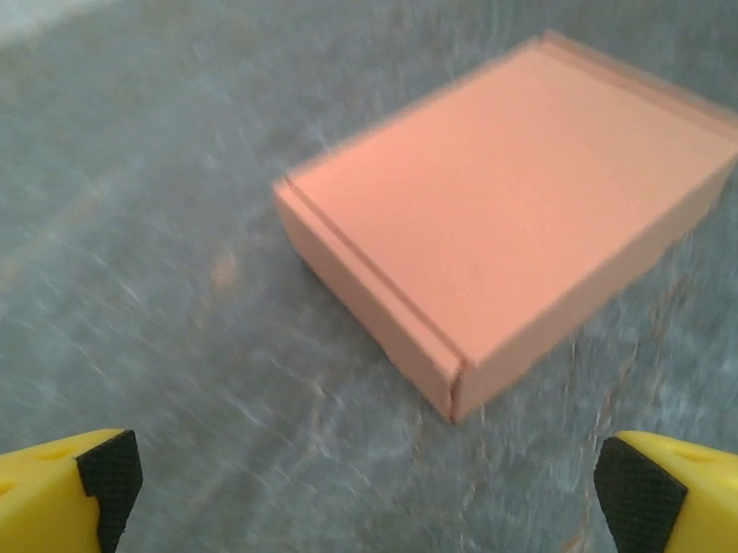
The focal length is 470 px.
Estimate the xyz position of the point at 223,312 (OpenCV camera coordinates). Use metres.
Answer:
(-0.062, 0.015, 0.200)

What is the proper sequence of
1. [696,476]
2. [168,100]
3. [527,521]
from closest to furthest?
[696,476] < [527,521] < [168,100]

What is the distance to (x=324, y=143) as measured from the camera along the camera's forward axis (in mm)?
260

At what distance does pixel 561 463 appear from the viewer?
0.152 m

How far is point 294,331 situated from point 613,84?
16.8 centimetres

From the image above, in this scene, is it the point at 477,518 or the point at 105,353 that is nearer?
the point at 477,518

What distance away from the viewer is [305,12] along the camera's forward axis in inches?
13.98

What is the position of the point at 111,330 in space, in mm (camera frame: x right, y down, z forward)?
(-111, 23, 201)

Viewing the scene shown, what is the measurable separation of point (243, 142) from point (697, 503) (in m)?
0.258

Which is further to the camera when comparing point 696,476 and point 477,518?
point 477,518

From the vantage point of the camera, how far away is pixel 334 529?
0.147 m

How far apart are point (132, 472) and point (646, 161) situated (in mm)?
184

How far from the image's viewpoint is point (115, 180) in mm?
260

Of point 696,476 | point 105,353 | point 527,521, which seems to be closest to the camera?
point 696,476

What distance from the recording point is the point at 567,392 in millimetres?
165

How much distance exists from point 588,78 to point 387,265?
0.423ft

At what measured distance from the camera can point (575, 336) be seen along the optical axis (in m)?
0.177

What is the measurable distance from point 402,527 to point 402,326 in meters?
0.063

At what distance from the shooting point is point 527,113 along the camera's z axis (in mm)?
193

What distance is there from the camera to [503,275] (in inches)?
5.80

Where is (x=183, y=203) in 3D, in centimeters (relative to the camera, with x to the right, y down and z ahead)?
(-9.6, -3.8, 24.3)

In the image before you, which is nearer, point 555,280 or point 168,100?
point 555,280

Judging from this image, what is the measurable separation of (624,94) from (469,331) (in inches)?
5.16
